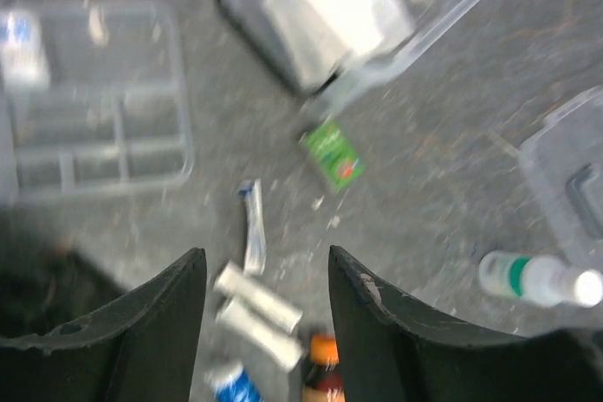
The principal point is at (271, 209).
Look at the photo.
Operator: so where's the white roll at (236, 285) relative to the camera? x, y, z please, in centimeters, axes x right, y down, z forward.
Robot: -3.1, 6.8, 33.3
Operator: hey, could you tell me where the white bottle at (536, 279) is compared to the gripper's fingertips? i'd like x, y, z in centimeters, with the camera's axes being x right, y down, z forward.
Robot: 23.6, 4.3, 17.7
